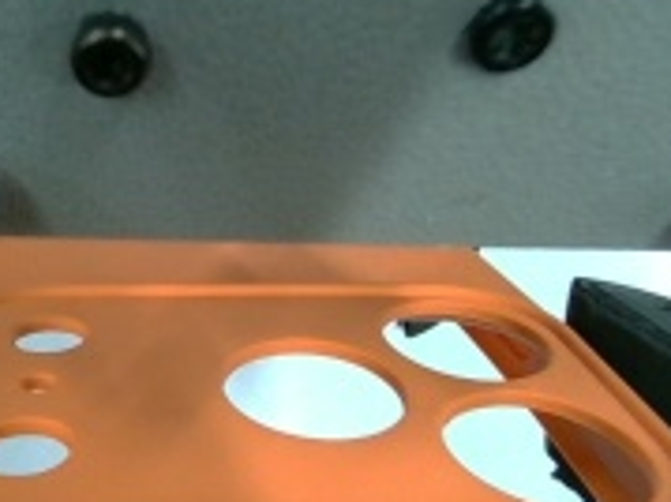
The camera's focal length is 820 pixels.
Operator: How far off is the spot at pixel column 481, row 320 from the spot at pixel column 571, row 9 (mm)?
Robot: roughly 43 mm
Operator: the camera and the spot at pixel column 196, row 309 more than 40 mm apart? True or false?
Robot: true
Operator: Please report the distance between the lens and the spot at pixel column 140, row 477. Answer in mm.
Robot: It's about 60 mm away.
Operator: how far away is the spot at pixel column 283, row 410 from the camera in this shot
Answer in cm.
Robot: Roughly 22.4 cm.
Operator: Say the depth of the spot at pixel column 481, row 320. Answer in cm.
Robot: Its depth is about 9.1 cm.
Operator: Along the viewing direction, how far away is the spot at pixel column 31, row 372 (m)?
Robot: Close to 0.070 m.
